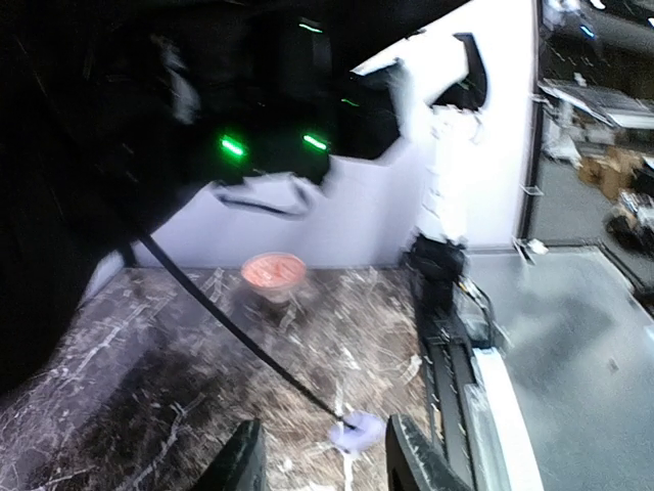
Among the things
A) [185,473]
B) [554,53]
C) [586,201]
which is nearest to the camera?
[185,473]

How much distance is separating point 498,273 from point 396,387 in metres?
0.372

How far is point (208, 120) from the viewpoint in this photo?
0.717 feet

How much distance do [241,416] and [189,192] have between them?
12.85 inches

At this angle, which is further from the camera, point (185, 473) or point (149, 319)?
point (149, 319)

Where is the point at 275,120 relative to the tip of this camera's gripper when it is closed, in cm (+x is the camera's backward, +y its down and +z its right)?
(-13.2, -13.9, -3.1)

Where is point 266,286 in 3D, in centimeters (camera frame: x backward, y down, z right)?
(-61.5, 7.1, -9.3)

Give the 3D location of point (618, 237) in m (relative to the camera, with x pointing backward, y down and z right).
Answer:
(-2.227, -0.079, 2.562)

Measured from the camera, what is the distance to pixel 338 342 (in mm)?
545

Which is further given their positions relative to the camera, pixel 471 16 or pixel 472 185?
pixel 472 185

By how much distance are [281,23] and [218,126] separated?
0.081 m

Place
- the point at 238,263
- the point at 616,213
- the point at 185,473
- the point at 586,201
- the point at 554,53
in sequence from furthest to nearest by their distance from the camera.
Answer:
the point at 586,201
the point at 616,213
the point at 238,263
the point at 554,53
the point at 185,473

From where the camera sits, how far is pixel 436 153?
473 mm

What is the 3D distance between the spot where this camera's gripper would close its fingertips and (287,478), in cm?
32.6

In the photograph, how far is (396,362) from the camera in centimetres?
49.3

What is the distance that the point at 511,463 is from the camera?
311 mm

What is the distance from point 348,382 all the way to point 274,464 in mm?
161

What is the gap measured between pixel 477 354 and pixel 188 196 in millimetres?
462

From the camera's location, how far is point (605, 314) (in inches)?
19.77

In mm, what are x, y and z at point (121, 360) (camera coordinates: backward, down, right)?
(-520, 196, -342)

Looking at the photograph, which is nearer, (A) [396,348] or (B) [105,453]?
(B) [105,453]

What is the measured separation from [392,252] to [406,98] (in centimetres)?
53.0

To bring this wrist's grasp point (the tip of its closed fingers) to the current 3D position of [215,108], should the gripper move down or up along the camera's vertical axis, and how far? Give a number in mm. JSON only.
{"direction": "up", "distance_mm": 147}

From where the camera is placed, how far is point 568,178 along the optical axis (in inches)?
140.23

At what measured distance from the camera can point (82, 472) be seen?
0.321 metres

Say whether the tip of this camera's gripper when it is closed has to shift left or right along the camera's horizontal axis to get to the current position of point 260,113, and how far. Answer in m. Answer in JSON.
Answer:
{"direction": "left", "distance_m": 0.042}

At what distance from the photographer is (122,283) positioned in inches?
29.56
